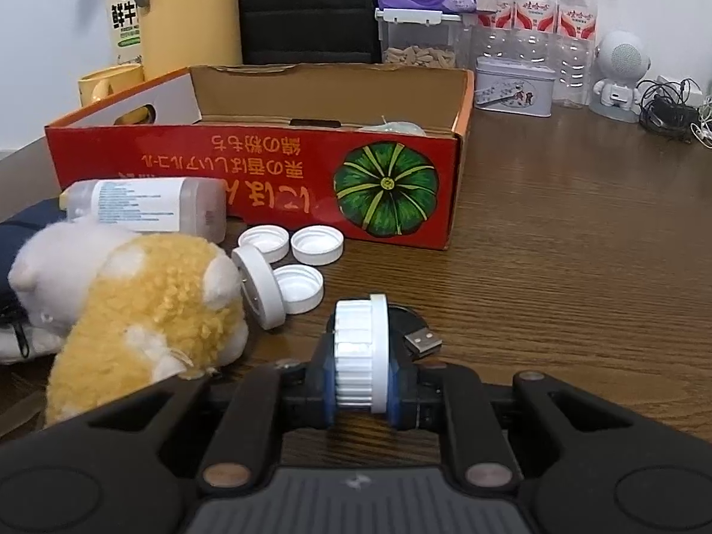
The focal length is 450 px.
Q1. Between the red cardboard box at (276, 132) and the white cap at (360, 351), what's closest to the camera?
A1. Should be the white cap.

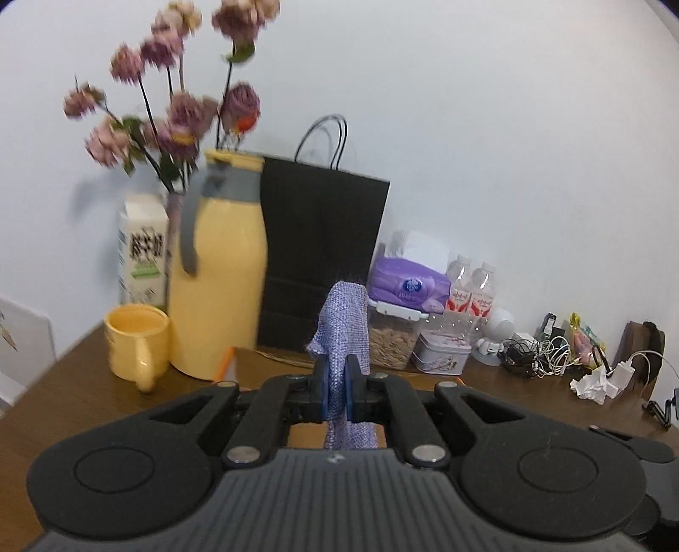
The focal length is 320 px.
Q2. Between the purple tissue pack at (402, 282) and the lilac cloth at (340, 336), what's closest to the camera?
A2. Should be the lilac cloth.

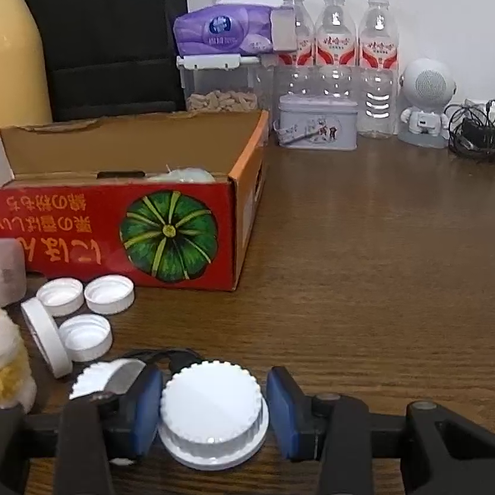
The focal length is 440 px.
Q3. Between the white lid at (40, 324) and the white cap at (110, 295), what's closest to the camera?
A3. Should be the white lid.

